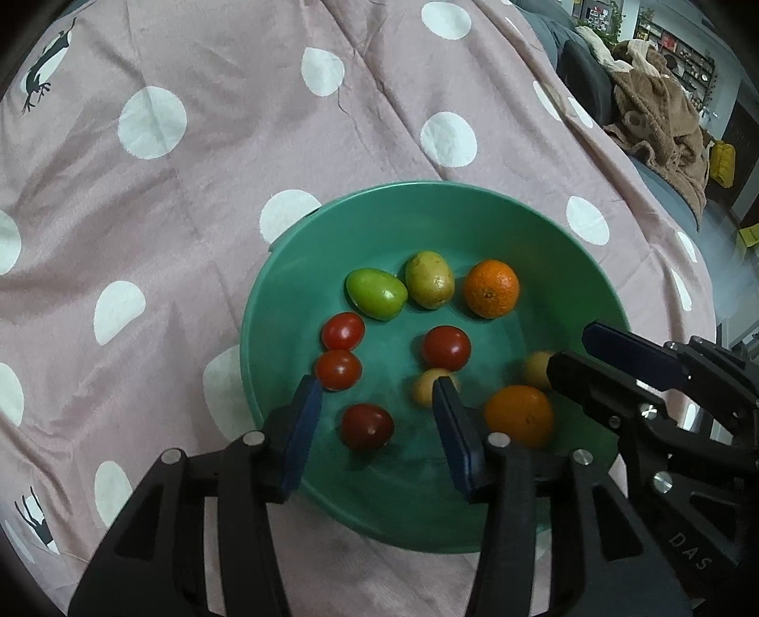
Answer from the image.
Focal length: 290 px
how far between the green bowl seen at column 396, row 495 and the tan round fruit seen at column 422, row 388

around 2.6 inches

how far between the pink polka-dot blanket seen at column 167, row 138 and the green fruit seen at column 378, row 294

around 9.3 inches

Looking at the picture, what's the actual width of the green fruit seen at column 378, row 294?

around 1.7 inches

